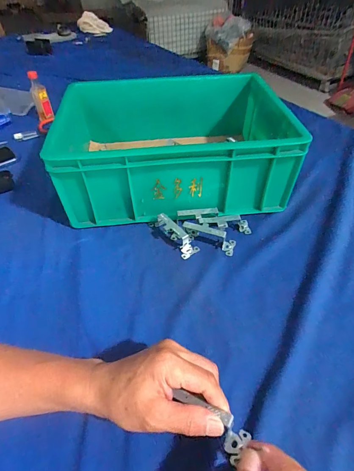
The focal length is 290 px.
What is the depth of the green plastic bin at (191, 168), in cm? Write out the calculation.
Edges: (41, 158), (311, 136)
Actual size ~ 53.4 cm
Apparent size = sqrt((311 - 41)**2 + (158 - 136)**2) = 271 px
Distance from the camera = focal length * actual size / apparent size = 290 * 53.4 / 271 = 57.1 cm
